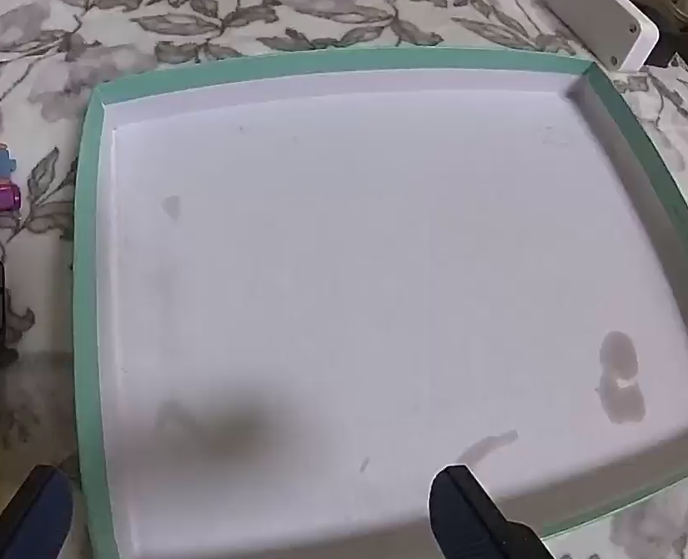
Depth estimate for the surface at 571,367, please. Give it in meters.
About 0.207 meters.

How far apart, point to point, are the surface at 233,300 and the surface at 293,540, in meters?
Somewhere around 0.096 meters.

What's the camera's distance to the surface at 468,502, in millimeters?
Maybe 90 millimeters.

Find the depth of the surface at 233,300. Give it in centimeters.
20.2 centimeters from the camera.

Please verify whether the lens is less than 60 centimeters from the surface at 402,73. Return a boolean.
true

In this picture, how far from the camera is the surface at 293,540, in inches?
6.4 inches, roughly.

